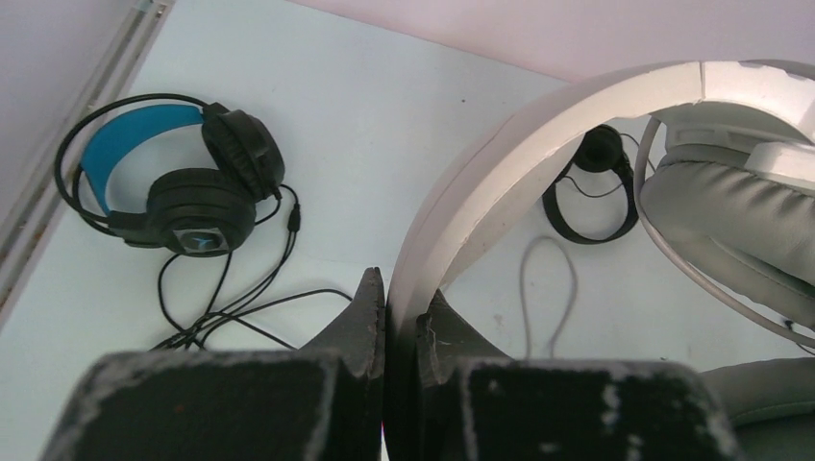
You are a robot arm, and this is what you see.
Let's figure out how wide the bulky black headset at x=196, y=220 is.
A: 0.112 metres
B: 0.465 metres
C: 0.228 metres
Answer:
C
The bulky black headset at x=196, y=220 or the white headset at x=726, y=199: which one is farther away from the camera?
A: the white headset
B: the bulky black headset
Answer:
B
